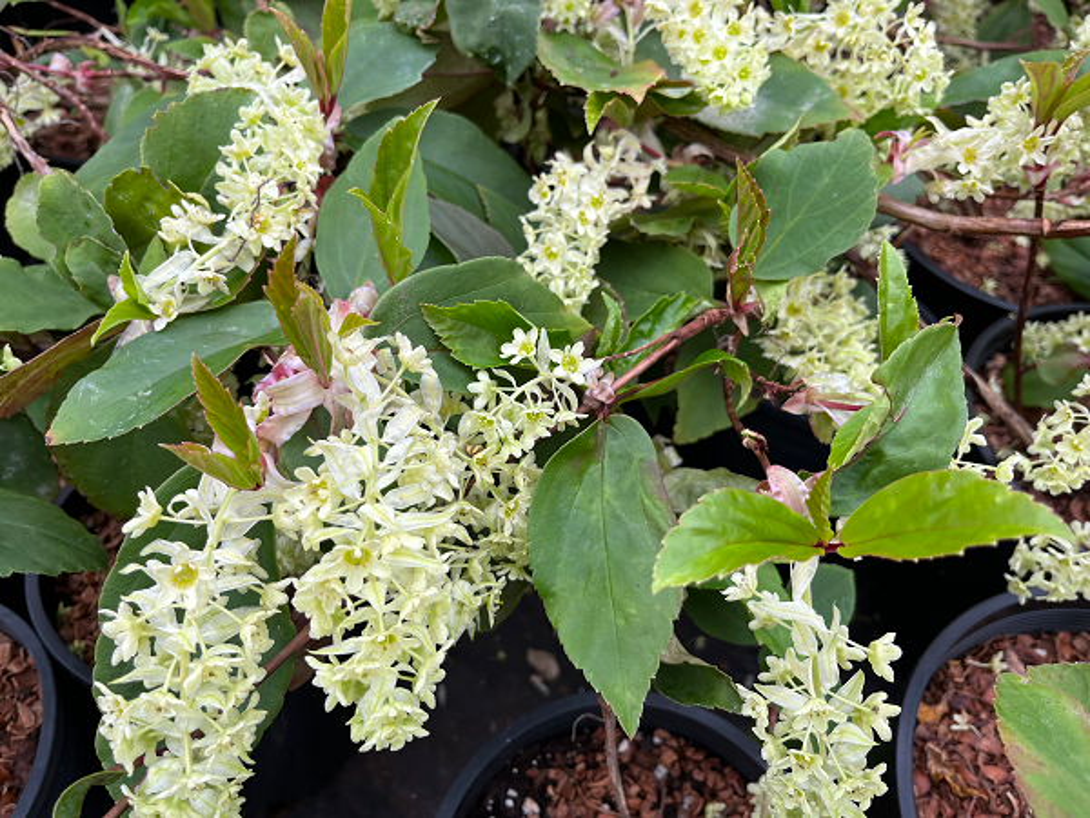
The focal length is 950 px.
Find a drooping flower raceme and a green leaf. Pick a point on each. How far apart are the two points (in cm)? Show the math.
Drooping flower raceme: pixel (242, 186), depth ≈ 31.1 cm
Green leaf: pixel (605, 560), depth ≈ 29.3 cm
Offset in the image plane ≈ 16.7 cm
Depth offset = 31.1 - 29.3 = 1.8 cm
Straight-line distance = √(offset in the image plane² + depth offset²) = √(16.7² + 1.8²) = 16.8 cm
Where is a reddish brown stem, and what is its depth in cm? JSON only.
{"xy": [1025, 302], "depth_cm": 42.4}
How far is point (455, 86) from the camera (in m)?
0.431
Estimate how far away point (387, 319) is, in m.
0.300
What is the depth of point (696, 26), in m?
0.351
